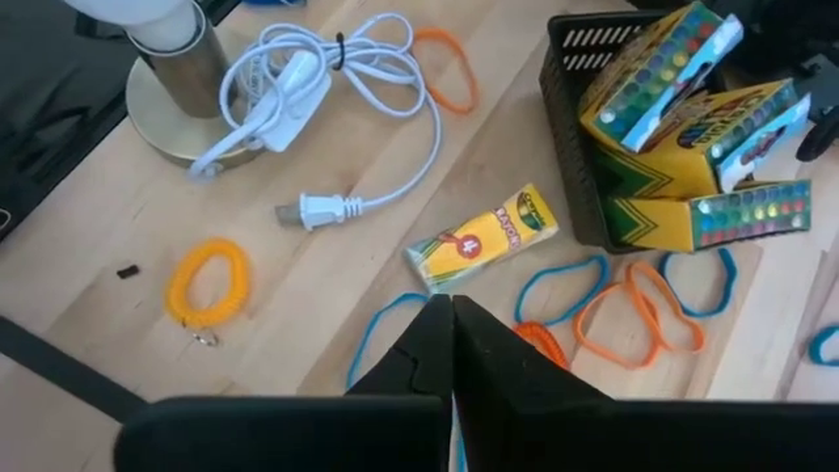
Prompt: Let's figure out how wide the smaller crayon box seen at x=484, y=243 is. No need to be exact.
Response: Measured across, the smaller crayon box seen at x=484, y=243 comes to 0.03 m.

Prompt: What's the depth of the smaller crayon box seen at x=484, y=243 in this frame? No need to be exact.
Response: The depth of the smaller crayon box seen at x=484, y=243 is 0.27 m.

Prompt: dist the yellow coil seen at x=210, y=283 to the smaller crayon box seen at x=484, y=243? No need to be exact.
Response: The distance from the yellow coil seen at x=210, y=283 to the smaller crayon box seen at x=484, y=243 is 0.17 m.

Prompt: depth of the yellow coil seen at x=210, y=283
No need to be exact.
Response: The scene depth at the yellow coil seen at x=210, y=283 is 0.26 m.

